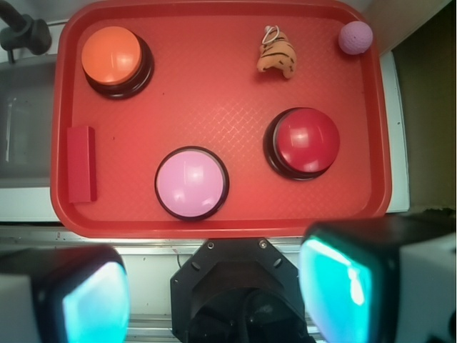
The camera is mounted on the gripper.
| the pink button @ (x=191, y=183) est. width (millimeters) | 80 |
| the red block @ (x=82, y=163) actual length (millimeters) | 90 |
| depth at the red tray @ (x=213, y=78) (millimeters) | 294 |
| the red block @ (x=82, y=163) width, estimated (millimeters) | 34 |
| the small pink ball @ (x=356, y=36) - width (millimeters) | 41 |
